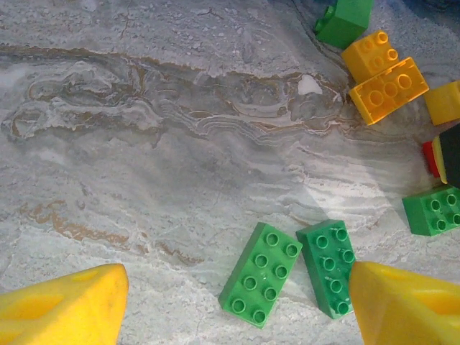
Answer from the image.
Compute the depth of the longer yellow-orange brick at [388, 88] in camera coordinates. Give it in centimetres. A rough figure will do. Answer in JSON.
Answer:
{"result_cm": 23}
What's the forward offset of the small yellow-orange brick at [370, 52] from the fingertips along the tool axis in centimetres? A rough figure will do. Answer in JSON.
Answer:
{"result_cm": 18}
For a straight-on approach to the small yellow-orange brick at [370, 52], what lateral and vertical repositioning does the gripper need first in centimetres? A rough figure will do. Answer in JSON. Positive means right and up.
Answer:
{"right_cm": 11, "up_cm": 6}
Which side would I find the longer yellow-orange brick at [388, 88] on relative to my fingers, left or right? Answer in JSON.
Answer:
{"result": "right"}
